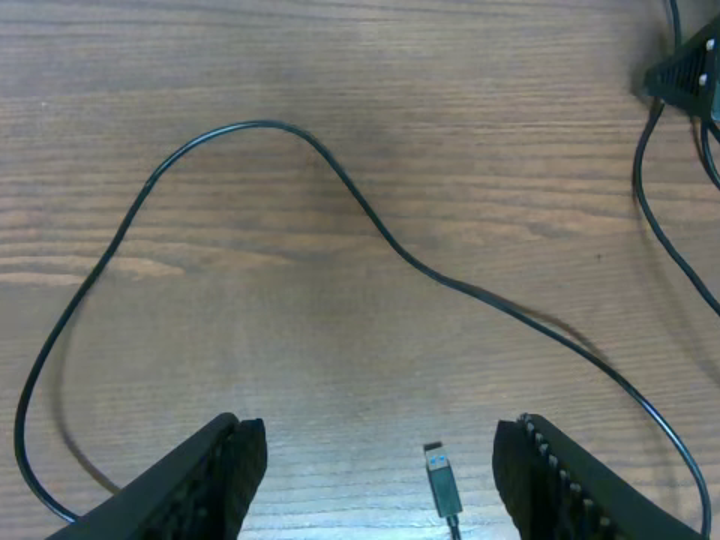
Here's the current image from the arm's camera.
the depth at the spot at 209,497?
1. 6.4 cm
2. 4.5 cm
1
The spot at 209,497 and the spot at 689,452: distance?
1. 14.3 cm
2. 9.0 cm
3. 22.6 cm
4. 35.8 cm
4
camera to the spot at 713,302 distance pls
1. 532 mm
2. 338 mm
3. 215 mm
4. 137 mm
2
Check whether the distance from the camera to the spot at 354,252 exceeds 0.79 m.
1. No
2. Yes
1
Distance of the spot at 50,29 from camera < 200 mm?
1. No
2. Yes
1
